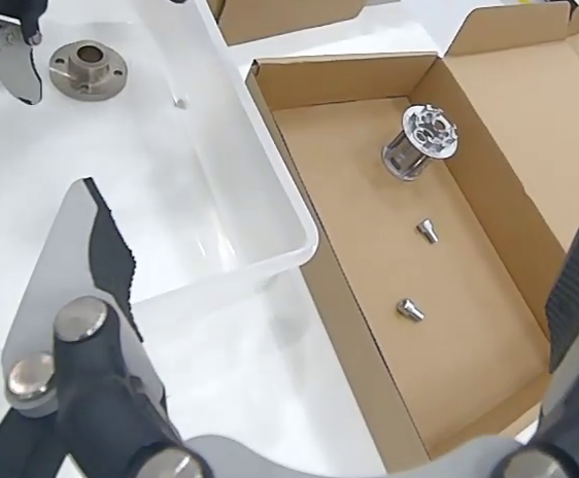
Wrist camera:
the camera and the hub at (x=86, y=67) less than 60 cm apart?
Yes

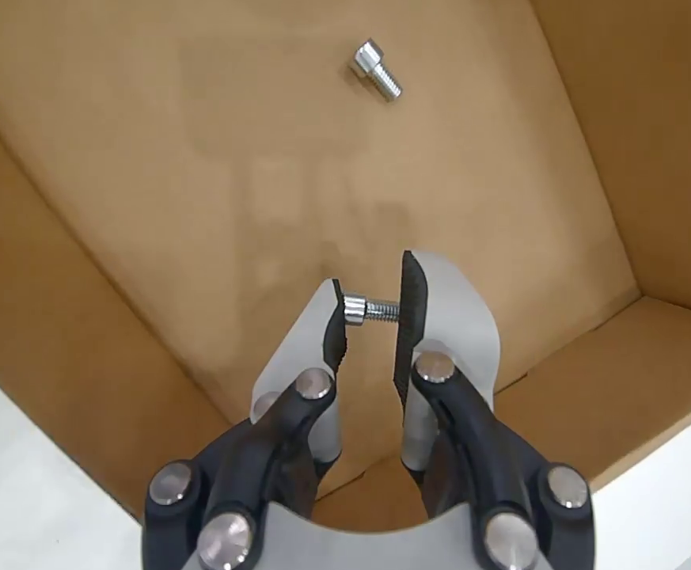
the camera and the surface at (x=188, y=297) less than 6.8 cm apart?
No

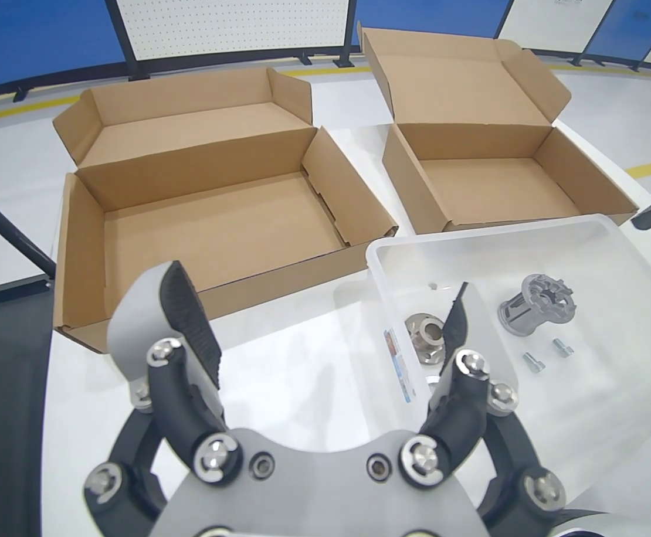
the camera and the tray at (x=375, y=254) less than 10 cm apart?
No

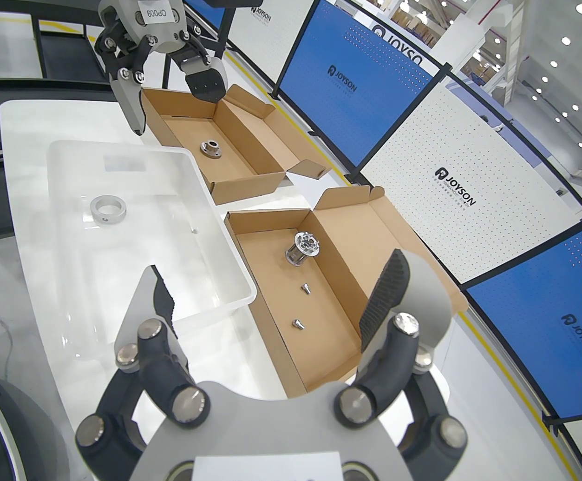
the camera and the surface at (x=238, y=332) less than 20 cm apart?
No

